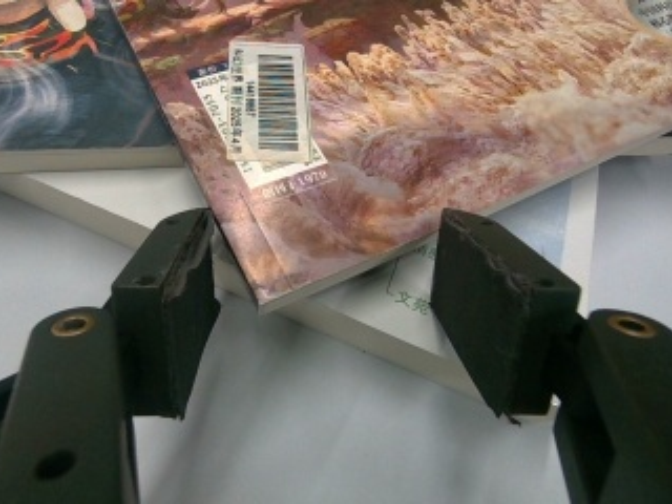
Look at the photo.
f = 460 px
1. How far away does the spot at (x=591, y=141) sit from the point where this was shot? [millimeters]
The estimated depth of the spot at (x=591, y=141) from the camera is 118 mm.
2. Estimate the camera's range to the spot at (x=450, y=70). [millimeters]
From where the picture was taken, the spot at (x=450, y=70) is about 121 mm away.
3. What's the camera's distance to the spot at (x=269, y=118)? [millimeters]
The camera is separated from the spot at (x=269, y=118) by 102 mm.
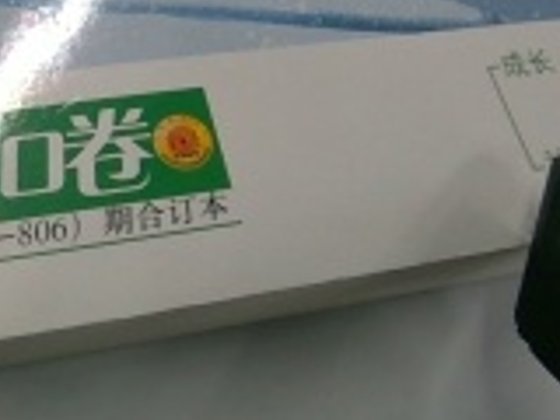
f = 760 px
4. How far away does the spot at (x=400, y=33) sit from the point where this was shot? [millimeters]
The estimated depth of the spot at (x=400, y=33) from the camera is 108 mm.
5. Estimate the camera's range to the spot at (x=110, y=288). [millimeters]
From where the picture was taken, the spot at (x=110, y=288) is about 83 mm away.
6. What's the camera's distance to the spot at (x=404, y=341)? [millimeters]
The camera is separated from the spot at (x=404, y=341) by 102 mm.
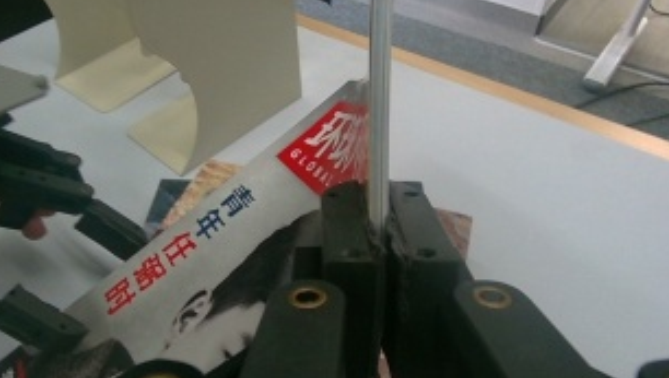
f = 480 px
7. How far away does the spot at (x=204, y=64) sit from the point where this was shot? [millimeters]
The estimated depth of the spot at (x=204, y=64) from the camera is 334 mm.
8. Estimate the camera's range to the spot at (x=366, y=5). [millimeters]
From where the picture was taken, the spot at (x=366, y=5) is about 1897 mm away.
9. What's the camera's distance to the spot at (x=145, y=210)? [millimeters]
The camera is separated from the spot at (x=145, y=210) by 348 mm.
